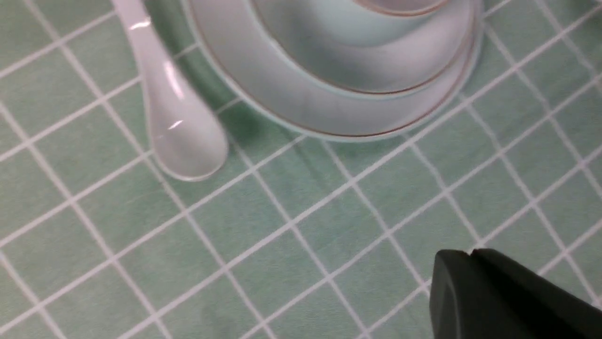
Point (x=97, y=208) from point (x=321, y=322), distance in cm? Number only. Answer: 14.4
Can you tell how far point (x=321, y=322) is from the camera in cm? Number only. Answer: 25.5
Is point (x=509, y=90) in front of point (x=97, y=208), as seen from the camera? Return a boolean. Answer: false
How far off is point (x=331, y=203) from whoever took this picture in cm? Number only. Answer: 25.9
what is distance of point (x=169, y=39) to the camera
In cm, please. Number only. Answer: 24.8
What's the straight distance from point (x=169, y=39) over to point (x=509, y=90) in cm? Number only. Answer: 21.9
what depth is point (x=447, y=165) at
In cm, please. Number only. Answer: 27.3
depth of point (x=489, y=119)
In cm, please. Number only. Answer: 28.0
